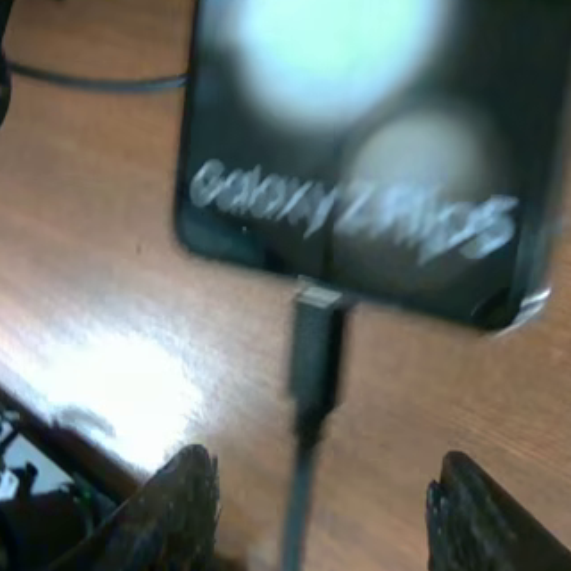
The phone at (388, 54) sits 2.6 in from the gripper's fingertips.
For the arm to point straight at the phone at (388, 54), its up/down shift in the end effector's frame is 2.5 in up.
